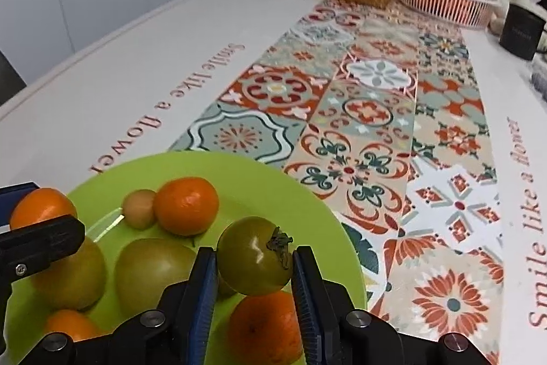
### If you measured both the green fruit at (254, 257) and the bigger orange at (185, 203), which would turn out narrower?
The green fruit

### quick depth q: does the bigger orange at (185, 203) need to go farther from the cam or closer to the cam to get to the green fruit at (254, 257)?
Closer

